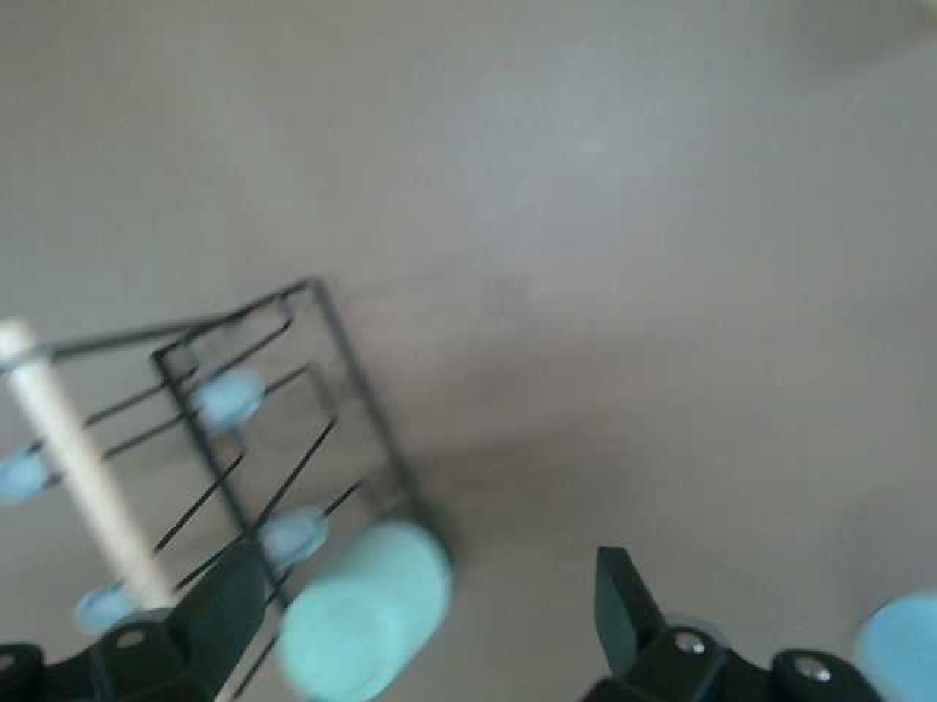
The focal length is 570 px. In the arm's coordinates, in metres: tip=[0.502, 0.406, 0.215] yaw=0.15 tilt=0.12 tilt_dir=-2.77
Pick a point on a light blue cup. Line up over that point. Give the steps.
Light blue cup: pixel (899, 650)
Where the gripper would land: (492, 395)
Offset right in the image: about 0.268 m
Offset up in the image: about -0.166 m
Image right, in the arm's axes = (cos(yaw), sin(yaw)) = (cos(0.15), sin(0.15)) = (0.989, 0.149)
Image up, in the arm's axes = (-sin(yaw), cos(yaw)) = (-0.149, 0.989)
Move = offset right * image right + offset up * image up = 0.268 * (0.989, 0.149) + (-0.166) * (-0.149, 0.989) = (0.290, -0.124) m
Goal = tip + move = (0.502, 0.406) + (0.290, -0.124) = (0.792, 0.282) m
Length of the move = sqrt(0.290^2 + (-0.124)^2) = 0.315 m
Lined up before the move (within 0.02 m)? 0.315 >= 0.02, so no
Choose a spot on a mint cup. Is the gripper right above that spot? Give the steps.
Mint cup: pixel (366, 606)
Where the gripper would land: (492, 395)
Offset right in the image: about -0.049 m
Offset up in the image: about -0.072 m
Image right, in the arm's axes = (cos(yaw), sin(yaw)) = (cos(0.15), sin(0.15)) = (0.989, 0.149)
Image up, in the arm's axes = (-sin(yaw), cos(yaw)) = (-0.149, 0.989)
Move = offset right * image right + offset up * image up = -0.049 * (0.989, 0.149) + (-0.072) * (-0.149, 0.989) = (-0.038, -0.079) m
Goal = tip + move = (0.502, 0.406) + (-0.038, -0.079) = (0.464, 0.327) m
Length of the move = sqrt((-0.038)^2 + (-0.079)^2) = 0.088 m
Lined up (within 0.02 m)? 0.088 >= 0.02, so no
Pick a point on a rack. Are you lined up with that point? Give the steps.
Rack: pixel (293, 423)
Where the gripper would land: (492, 395)
Offset right in the image: about -0.140 m
Offset up in the image: about -0.021 m
Image right, in the arm's axes = (cos(yaw), sin(yaw)) = (cos(0.15), sin(0.15)) = (0.989, 0.149)
Image up, in the arm's axes = (-sin(yaw), cos(yaw)) = (-0.149, 0.989)
Move = offset right * image right + offset up * image up = -0.140 * (0.989, 0.149) + (-0.021) * (-0.149, 0.989) = (-0.135, -0.042) m
Goal = tip + move = (0.502, 0.406) + (-0.135, -0.042) = (0.367, 0.364) m
Length of the move = sqrt((-0.135)^2 + (-0.042)^2) = 0.141 m
Lined up (within 0.02 m)? 0.141 >= 0.02, so no
